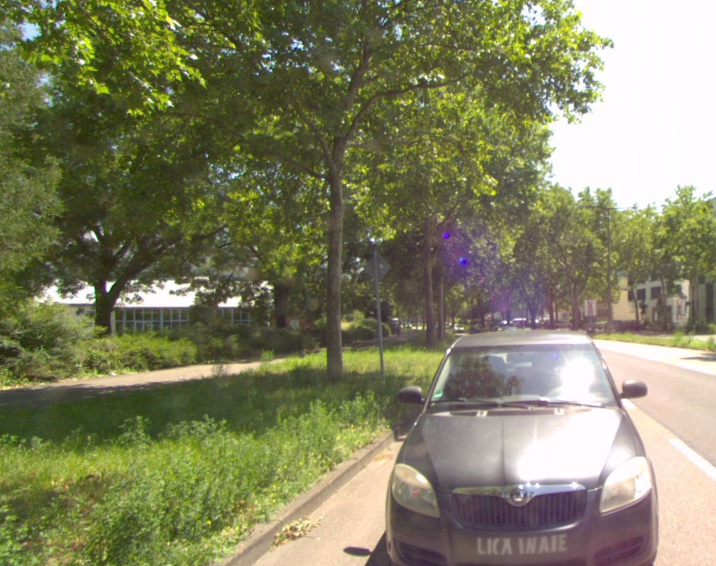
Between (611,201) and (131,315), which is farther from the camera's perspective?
(131,315)

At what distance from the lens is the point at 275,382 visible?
52.0ft

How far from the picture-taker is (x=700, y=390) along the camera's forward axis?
11.1m

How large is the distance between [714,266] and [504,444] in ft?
188

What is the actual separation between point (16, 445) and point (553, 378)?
7094 millimetres

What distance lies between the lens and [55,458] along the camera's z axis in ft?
23.9

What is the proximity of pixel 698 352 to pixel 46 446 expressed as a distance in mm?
24013

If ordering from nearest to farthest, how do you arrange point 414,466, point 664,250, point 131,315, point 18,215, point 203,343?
point 414,466, point 18,215, point 203,343, point 664,250, point 131,315

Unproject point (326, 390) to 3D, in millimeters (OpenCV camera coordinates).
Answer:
(-519, 2405, 13414)

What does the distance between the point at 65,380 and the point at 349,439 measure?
12467 millimetres

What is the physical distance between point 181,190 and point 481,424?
13554 millimetres

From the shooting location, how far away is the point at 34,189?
17931mm

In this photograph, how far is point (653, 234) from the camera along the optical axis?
186 ft

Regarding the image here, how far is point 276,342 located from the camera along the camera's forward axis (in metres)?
30.2

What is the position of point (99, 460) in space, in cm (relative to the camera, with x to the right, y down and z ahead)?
(-272, 204, 750)

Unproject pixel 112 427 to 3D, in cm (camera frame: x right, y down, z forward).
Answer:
(-334, 217, 969)

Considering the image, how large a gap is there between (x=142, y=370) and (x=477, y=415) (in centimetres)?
1770

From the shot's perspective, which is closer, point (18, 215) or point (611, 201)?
point (18, 215)

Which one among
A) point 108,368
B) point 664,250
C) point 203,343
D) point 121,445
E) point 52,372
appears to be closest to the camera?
point 121,445

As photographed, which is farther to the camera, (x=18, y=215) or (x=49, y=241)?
(x=49, y=241)

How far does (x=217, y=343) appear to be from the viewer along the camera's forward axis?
2513 centimetres

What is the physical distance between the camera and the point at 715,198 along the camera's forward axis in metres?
67.4

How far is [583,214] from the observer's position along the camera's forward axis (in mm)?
48125
